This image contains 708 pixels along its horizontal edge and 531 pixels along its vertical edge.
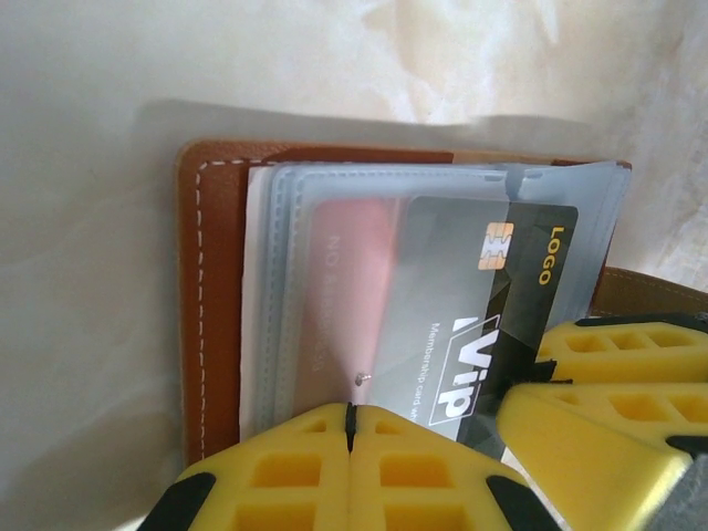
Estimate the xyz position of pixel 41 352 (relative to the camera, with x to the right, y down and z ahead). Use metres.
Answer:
(-0.044, 0.012, 0.062)

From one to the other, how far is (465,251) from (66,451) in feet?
0.27

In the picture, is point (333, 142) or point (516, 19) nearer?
point (333, 142)

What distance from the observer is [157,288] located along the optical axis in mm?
70

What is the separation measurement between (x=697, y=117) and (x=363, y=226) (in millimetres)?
201

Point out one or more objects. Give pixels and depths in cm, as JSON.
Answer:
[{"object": "pinkish card", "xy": [343, 278], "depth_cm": 8.0}, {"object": "black VIP card", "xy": [486, 322], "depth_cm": 10.6}]

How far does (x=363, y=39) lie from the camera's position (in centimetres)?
7.8

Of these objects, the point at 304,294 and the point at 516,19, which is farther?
the point at 516,19

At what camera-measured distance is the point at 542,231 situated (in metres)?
0.10

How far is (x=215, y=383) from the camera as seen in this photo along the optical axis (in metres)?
0.07

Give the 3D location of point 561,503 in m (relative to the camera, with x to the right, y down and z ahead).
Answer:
(0.052, 0.057, 0.104)

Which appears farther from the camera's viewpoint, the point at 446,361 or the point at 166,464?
the point at 446,361

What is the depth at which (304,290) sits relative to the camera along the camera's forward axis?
0.251 ft

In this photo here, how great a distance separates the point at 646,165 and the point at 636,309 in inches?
2.37

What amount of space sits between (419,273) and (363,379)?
0.03 metres

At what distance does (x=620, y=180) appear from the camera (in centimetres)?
12.0

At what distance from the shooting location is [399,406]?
10.1 centimetres

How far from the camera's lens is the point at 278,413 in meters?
0.08
